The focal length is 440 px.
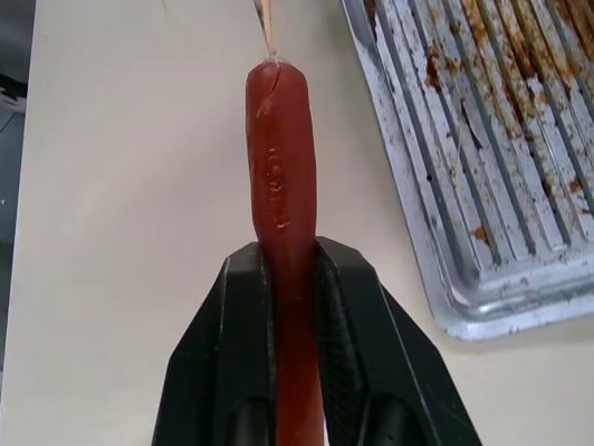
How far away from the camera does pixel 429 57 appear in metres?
0.171

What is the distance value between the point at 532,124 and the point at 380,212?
6.6cm

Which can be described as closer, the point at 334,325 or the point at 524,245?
the point at 334,325

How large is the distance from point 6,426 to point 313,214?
0.139 meters

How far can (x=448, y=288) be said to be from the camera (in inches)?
6.32

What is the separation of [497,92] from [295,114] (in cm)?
11.4

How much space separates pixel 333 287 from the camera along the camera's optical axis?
0.075m

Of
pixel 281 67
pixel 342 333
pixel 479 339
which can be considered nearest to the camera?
pixel 342 333

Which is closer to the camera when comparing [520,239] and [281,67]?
[281,67]

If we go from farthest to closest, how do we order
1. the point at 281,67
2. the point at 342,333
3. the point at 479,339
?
1. the point at 479,339
2. the point at 281,67
3. the point at 342,333

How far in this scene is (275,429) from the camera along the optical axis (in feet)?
0.198

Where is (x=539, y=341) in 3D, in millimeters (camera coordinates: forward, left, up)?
(161, -86, -42)

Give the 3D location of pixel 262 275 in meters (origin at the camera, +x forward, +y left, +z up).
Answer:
(0.078, 0.006, -0.009)

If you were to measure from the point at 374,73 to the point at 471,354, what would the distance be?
11.0 centimetres

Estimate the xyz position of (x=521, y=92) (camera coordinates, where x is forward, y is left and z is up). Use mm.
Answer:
(170, -85, 50)

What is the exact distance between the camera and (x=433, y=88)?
17.0 centimetres

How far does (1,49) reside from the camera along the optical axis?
0.341m

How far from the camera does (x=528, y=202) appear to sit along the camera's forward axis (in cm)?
16.5

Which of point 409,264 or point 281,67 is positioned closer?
point 281,67

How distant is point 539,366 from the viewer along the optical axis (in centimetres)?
16.0

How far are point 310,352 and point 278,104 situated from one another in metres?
0.050

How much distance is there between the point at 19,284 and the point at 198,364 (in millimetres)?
125

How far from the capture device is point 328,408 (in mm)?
75
